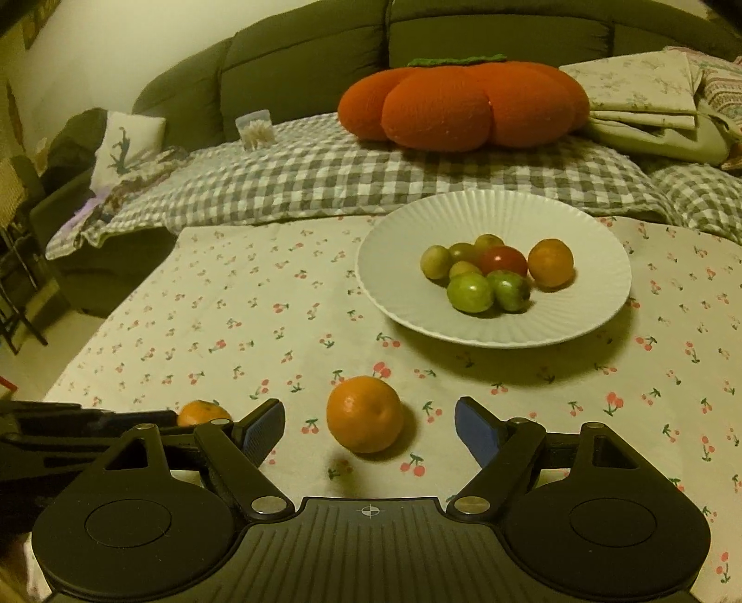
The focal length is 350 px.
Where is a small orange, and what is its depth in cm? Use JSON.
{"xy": [364, 407], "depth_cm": 17.2}
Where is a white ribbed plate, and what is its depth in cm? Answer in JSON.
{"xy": [387, 262], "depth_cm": 26.9}
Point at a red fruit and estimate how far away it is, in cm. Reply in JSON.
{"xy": [495, 258], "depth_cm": 24.6}
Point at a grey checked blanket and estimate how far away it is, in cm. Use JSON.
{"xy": [318, 170], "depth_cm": 41.9}
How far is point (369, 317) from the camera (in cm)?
26.5
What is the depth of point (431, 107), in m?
0.319
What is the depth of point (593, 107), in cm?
39.6
